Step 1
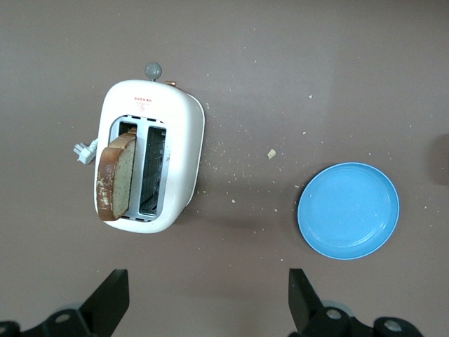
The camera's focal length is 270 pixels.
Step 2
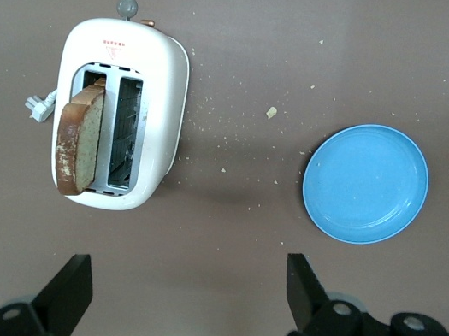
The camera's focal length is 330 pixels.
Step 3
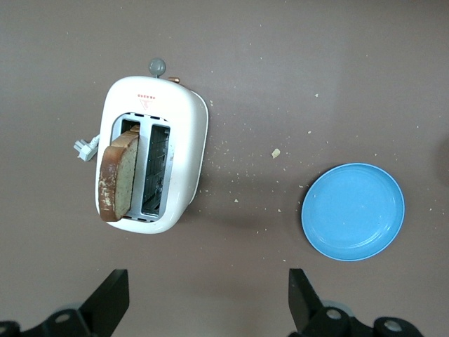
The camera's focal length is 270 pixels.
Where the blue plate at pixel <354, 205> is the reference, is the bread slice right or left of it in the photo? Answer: left
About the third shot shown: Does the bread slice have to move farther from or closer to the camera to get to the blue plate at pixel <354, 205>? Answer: farther
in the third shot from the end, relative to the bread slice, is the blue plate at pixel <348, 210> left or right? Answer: right
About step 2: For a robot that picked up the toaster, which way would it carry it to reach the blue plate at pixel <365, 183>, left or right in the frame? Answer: right
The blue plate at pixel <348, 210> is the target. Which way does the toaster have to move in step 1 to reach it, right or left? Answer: right
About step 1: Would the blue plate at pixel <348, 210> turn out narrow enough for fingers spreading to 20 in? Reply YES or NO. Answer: YES.
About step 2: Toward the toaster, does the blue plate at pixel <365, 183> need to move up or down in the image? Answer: up
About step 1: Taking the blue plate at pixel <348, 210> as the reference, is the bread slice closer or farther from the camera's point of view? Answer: closer
